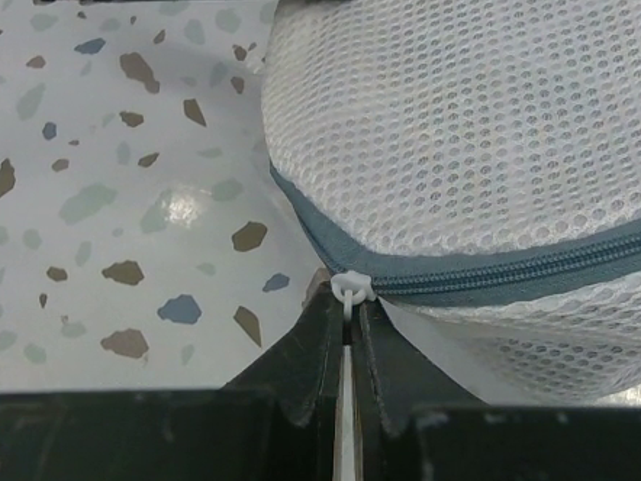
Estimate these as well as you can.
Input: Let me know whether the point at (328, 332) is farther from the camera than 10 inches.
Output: nope
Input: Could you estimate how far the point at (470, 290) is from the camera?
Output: The point at (470, 290) lies at roughly 0.129 meters from the camera.
